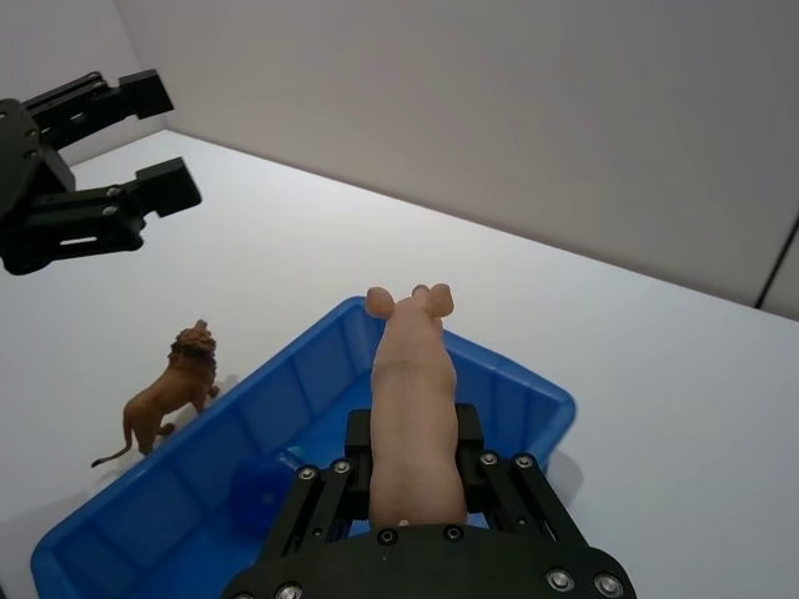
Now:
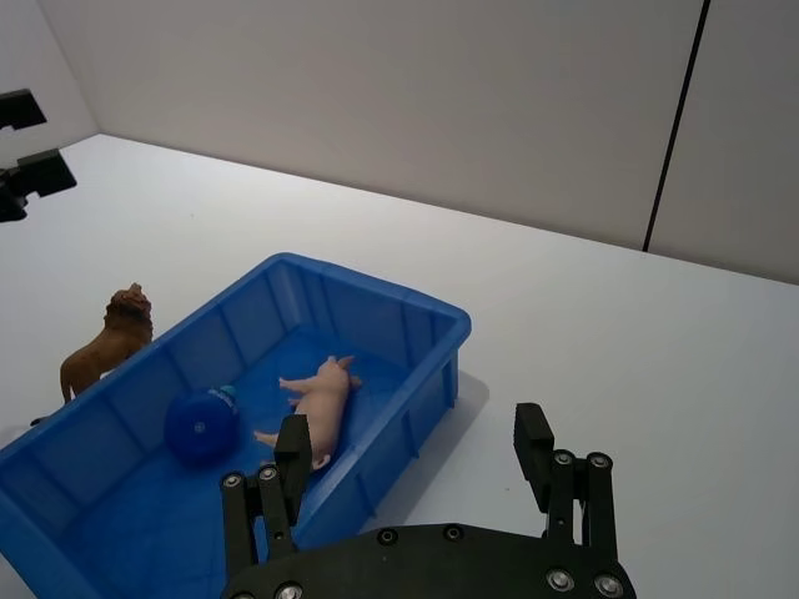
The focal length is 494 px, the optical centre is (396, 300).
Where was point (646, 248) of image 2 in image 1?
[759, 306]
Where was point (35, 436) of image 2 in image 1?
[102, 503]
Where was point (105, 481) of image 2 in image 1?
[166, 542]
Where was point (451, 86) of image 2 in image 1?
[548, 111]
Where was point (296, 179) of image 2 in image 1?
[366, 194]
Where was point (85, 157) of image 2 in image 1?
[155, 157]
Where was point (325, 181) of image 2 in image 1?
[396, 198]
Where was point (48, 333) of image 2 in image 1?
[113, 353]
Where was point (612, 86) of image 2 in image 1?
[748, 125]
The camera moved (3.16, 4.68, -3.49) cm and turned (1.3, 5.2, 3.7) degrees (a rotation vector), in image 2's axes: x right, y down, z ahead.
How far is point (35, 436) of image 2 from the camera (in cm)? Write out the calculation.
In image 1: (102, 503)
Lens distortion: small
Without the rotation = (102, 503) rotated by (-1.3, -5.2, -3.7) degrees = (50, 551)
Parallax in y = 551 - 436 = 115 px
Pixels from centre = 551 - 300 = 251 px
Depth = (focal length * move down - pixels from centre * move ahead) / parallax = (494 * 4.68 - 251 * (-3.49)) / 115 = (2311.92 - (-875.99)) / 115 = 3187.91 / 115 = 27.7 cm
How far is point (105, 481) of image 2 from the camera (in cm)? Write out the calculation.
In image 1: (166, 542)
Lens distortion: small
Without the rotation = (166, 542) rotated by (-1.3, -5.2, -3.7) degrees = (123, 585)
Parallax in y = 585 - 481 = 104 px
Pixels from centre = 585 - 300 = 285 px
Depth = (focal length * move down - pixels from centre * move ahead) / parallax = (494 * 4.68 - 285 * (-3.49)) / 104 = (2311.92 - (-994.65)) / 104 = 3306.57 / 104 = 31.8 cm
